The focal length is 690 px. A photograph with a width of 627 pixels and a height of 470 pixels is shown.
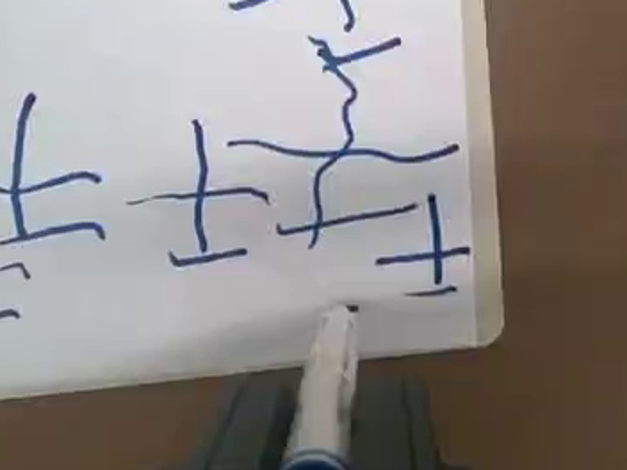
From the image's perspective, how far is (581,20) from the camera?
236 millimetres

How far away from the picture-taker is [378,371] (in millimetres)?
271

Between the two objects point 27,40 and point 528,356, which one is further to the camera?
point 528,356

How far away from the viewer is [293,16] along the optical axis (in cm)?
23.8

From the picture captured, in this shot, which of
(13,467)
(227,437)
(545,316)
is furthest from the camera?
(13,467)

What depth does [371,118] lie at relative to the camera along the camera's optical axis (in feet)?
0.808

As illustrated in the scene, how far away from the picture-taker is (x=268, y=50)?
0.791 feet

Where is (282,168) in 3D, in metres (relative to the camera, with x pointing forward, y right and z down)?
(0.252, -0.011, -0.024)

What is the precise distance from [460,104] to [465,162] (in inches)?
0.86

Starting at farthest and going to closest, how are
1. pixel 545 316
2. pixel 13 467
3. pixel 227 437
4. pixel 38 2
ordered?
pixel 13 467, pixel 545 316, pixel 38 2, pixel 227 437

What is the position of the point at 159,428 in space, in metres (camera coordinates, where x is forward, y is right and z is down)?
(0.281, -0.060, 0.076)

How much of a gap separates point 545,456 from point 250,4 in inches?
8.36

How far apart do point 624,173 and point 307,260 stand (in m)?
0.124

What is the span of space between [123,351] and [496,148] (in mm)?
160

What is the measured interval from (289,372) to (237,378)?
0.065 ft

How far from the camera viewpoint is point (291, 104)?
246 mm

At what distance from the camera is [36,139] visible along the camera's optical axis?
252 millimetres

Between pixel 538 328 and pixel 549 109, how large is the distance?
0.086m

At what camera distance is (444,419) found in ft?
0.911

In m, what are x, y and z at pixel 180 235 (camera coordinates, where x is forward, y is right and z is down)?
(0.260, -0.048, 0.000)

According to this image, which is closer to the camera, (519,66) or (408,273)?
(519,66)

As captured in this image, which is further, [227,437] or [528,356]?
[528,356]

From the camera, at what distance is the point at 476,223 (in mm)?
255
